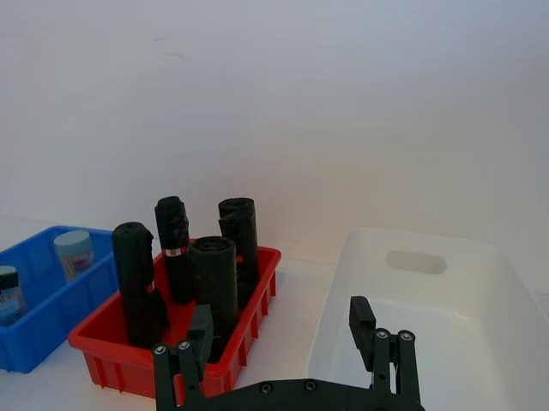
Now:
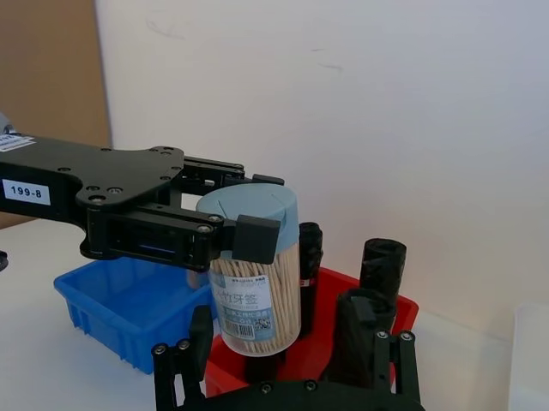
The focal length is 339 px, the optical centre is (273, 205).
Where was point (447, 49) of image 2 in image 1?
[264, 31]
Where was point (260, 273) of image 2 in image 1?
moved
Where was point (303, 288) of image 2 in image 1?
[173, 258]
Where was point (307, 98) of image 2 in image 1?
[158, 87]
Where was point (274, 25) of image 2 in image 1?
[112, 18]
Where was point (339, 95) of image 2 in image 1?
[186, 80]
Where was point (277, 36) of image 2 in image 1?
[117, 29]
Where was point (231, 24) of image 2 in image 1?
[68, 19]
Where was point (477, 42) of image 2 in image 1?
[284, 23]
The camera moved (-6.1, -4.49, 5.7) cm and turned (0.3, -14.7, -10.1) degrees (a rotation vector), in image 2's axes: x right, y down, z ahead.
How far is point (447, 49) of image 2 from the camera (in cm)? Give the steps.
Match in image 1: (264, 31)
Lens distortion: small
Without the rotation = (264, 31) rotated by (-0.3, 14.7, 10.1) degrees = (384, 36)
Shift in x = 384 - 447 = -63 px
Pixels from centre = 384 - 273 = 111 px
Depth = (focal length · move right - pixels from centre · move ahead) / shift = (339 · (-6.1) - 111 · 5.7) / (-63) = (-2067.9 - 632.7) / (-63) = -2700.6 / (-63) = 42.9 cm
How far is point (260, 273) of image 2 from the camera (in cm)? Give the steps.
Match in image 1: it moved, so can't triangulate
Depth ≈ 15.2 cm
